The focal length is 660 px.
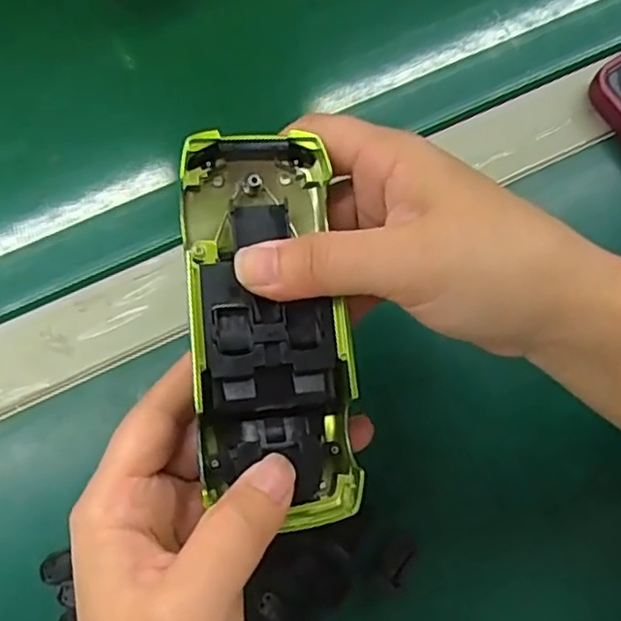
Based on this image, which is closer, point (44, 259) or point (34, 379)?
point (34, 379)

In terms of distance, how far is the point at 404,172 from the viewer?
0.218 metres

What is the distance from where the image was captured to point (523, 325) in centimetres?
20.8

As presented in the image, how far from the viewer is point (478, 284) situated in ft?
0.656

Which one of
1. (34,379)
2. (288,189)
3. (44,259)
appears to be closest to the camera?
(288,189)

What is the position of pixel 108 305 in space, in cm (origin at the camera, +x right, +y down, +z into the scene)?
(-9.7, -0.2, 31.8)

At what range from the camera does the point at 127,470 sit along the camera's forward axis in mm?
218

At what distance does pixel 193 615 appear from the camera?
184mm

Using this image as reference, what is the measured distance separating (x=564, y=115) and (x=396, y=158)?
0.177 m

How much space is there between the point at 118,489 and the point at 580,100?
29.8 centimetres

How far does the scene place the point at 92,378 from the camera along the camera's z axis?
1.022 ft

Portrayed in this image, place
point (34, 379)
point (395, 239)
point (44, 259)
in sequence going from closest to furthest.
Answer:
point (395, 239)
point (34, 379)
point (44, 259)

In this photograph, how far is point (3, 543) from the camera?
0.290m

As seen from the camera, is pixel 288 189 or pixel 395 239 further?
pixel 288 189

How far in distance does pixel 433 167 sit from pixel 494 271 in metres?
0.041

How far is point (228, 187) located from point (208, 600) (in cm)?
13.6

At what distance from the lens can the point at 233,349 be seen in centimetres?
21.7

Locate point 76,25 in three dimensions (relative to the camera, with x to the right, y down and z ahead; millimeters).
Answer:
(-134, -164, 381)

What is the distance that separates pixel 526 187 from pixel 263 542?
241 mm

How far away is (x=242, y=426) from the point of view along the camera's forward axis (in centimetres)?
22.5

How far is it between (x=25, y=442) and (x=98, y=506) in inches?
4.31

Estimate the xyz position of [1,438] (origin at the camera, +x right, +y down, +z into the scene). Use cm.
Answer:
(-14.1, 5.8, 30.2)

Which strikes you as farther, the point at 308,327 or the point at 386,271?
the point at 308,327
